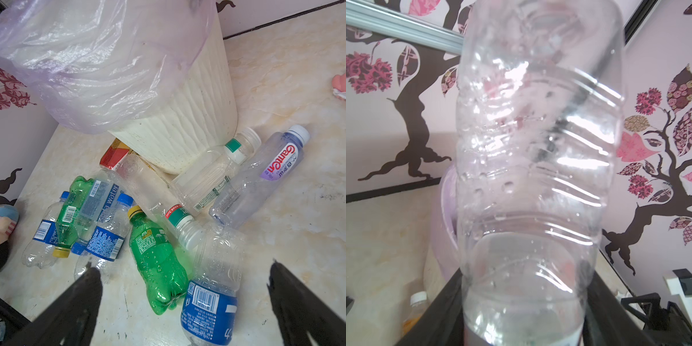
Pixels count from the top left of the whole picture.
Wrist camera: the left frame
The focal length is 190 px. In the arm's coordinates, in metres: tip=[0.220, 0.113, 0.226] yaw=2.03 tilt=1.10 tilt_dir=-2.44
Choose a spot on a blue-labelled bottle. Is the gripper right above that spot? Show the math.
Blue-labelled bottle: pixel (209, 299)
Where the gripper would land: (256, 294)
Gap right in the image: about -0.045 m
Gap up in the image: about -0.006 m
Image right, in the arm's axes = (cos(yaw), sin(yaw)) = (cos(2.03), sin(2.03)) = (-0.443, 0.896)
Image up, in the arm's axes = (-sin(yaw), cos(yaw)) = (-0.896, -0.443)
Move = gap right * image right + gap up * image up = -0.045 * (-0.443, 0.896) + (-0.006) * (-0.896, -0.443) = (0.025, -0.038) m
Goal = tip + move = (0.220, 0.113) + (0.025, -0.038) = (0.245, 0.075) m
Length of the move = sqrt(0.025^2 + (-0.038)^2) = 0.045 m
Lined up (within 0.02 m)? 0.045 >= 0.02, so no
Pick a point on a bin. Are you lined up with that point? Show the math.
Bin: pixel (185, 120)
Where the gripper would land: (256, 294)
Gap right in the image: about -0.038 m
Gap up in the image: about 0.187 m
Image right, in the arm's axes = (cos(yaw), sin(yaw)) = (cos(2.03), sin(2.03)) = (-0.443, 0.896)
Image up, in the arm's axes = (-sin(yaw), cos(yaw)) = (-0.896, -0.443)
Move = gap right * image right + gap up * image up = -0.038 * (-0.443, 0.896) + 0.187 * (-0.896, -0.443) = (-0.151, -0.117) m
Goal = tip + move = (0.220, 0.113) + (-0.151, -0.117) = (0.069, -0.004) m
Length of the move = sqrt((-0.151)^2 + (-0.117)^2) = 0.191 m
Lined up (within 0.02 m)? 0.191 >= 0.02, so no
